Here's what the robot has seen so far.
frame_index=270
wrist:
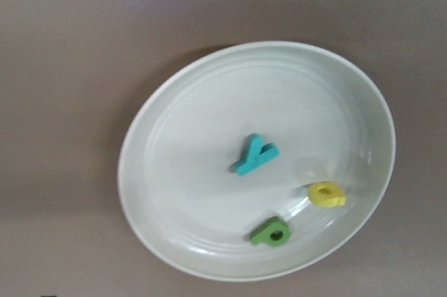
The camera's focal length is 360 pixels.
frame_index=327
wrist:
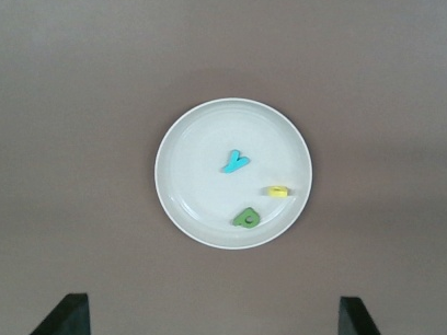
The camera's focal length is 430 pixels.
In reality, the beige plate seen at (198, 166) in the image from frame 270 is 19.5 cm wide.
